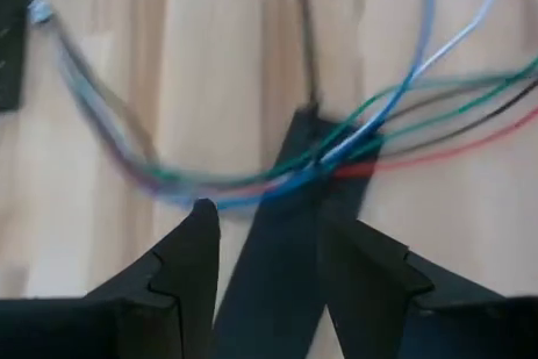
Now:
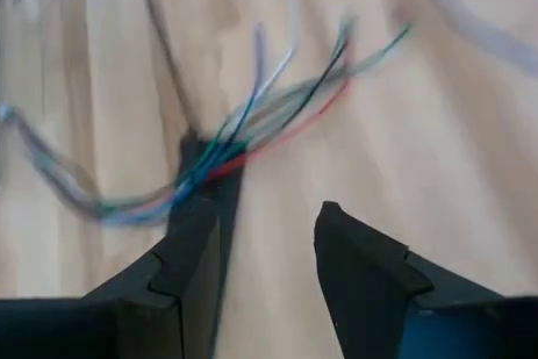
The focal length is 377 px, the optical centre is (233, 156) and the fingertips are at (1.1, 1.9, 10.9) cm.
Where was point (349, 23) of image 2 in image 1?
out of view
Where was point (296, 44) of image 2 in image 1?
[488, 9]
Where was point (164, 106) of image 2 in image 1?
[269, 57]
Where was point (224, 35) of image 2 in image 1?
out of view
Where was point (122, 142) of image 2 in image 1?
[200, 94]
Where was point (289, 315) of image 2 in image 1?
out of view
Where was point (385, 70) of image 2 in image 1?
out of view
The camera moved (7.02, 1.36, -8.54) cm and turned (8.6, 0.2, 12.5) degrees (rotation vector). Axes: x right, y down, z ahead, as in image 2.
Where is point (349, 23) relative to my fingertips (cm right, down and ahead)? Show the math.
In image 1: out of view, so can't triangulate
Depth: about 28.6 cm
Right of the camera = (x - centre x) * depth / focal length = (349 - 233) * 28.6 / 377 = 8.8 cm
Down from the camera = (y - centre y) * depth / focal length = (23 - 156) * 28.6 / 377 = -10.1 cm
Offset = (right, down, depth) - fingertips = (8.8, -10.1, 28.6) - (1.1, 1.9, 10.9) = (7.7, -12.0, 17.7) cm
Would closing now pinch that exact spot? no
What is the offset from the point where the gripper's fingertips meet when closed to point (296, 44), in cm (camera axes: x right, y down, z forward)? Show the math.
In image 1: (488, 9)
Lens distortion: small
With the camera's turn undone = (488, 9) rotated by (-8.6, -0.2, -12.5) degrees = (443, 23)
Disparity in x = 443 - 296 = 147 px
Pixels from centre = 443 - 233 = 210 px
Depth = (focal length * move right - pixels from centre * move ahead) / disparity = (377 * 7.02 - 210 * (-8.54)) / 147 = (2646.54 - (-1793.4)) / 147 = 4439.94 / 147 = 30.2 cm
Right of the camera = (x - centre x) * depth / focal length = (296 - 233) * 30.2 / 377 = 5.0 cm
Down from the camera = (y - centre y) * depth / focal length = (44 - 156) * 30.2 / 377 = -9.0 cm
Offset = (right, down, depth) - fingertips = (5.0, -9.0, 30.2) - (1.1, 1.9, 10.9) = (3.9, -10.9, 19.3) cm
Would closing now pinch that exact spot? no
